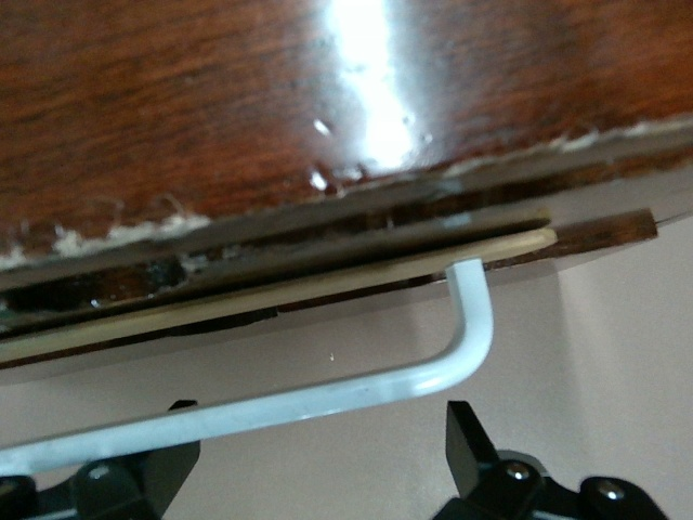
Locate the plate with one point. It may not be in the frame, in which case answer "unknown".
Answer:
unknown
camera to the handle bar seen at (326, 398) distance pls
It may not be in the frame, in which case answer "unknown".
Answer:
About 10.4 cm
